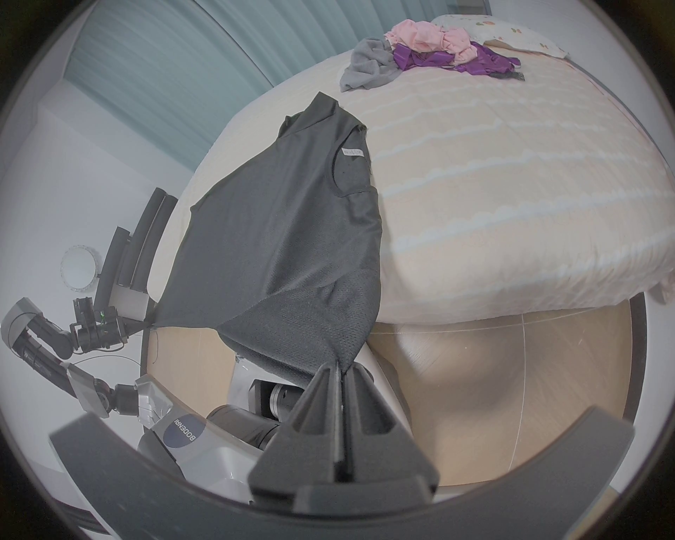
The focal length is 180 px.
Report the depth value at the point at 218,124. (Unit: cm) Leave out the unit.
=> 137.1
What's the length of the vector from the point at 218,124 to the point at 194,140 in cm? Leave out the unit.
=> 45.2
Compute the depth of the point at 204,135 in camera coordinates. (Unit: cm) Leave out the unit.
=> 146.3
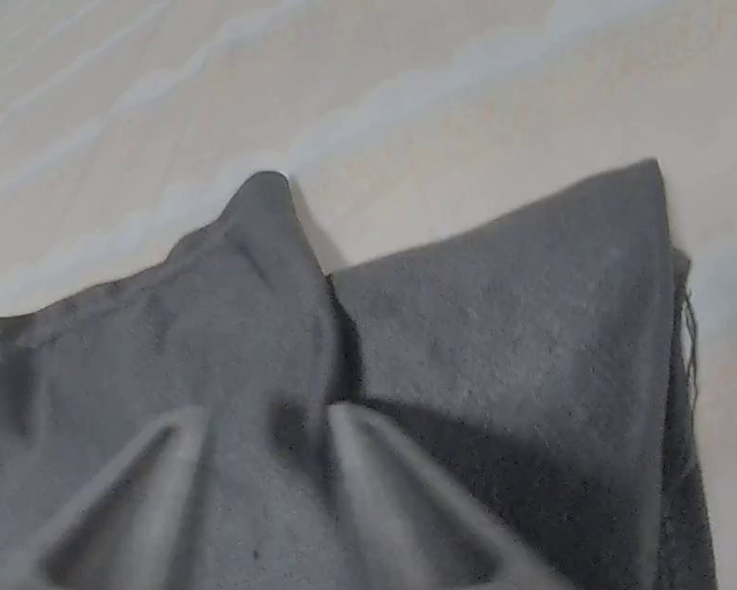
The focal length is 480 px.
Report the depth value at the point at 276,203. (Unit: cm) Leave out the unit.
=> 13.9
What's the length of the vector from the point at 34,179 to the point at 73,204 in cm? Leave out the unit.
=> 6.0
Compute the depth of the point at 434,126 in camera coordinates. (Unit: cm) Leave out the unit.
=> 12.7
